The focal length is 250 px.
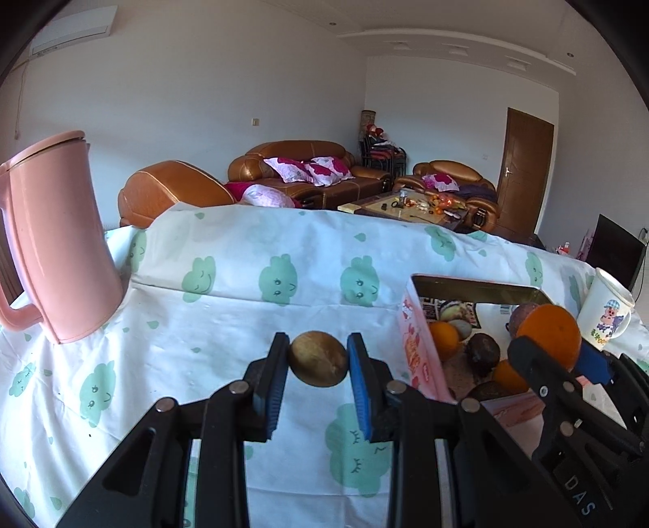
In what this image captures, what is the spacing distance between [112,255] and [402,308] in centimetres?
40.8

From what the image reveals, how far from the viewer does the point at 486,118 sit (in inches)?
106.27

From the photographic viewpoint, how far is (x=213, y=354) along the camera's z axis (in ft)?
0.623

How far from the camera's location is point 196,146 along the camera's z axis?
6.301ft

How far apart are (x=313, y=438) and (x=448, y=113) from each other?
4605mm

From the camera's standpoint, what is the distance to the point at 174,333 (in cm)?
20.4

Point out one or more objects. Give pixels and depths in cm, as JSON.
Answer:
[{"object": "table", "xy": [243, 308], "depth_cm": 24.6}, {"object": "brown fruit", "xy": [319, 363], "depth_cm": 10.2}]

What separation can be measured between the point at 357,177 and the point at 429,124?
1.870 meters

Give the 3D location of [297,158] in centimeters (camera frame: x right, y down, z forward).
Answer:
(-23.4, -137.1, 261.9)

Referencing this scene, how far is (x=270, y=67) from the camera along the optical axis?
2.078 m

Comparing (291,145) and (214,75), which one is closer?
(214,75)

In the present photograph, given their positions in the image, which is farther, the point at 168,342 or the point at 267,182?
the point at 267,182

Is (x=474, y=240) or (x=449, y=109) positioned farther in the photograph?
(x=449, y=109)

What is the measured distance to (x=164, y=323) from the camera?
21.1 cm

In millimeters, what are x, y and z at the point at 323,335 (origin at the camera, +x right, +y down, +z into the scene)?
(3, 26, 111)

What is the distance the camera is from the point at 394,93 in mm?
3352

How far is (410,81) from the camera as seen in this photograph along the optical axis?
10.124 feet

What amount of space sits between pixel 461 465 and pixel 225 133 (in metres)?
2.739
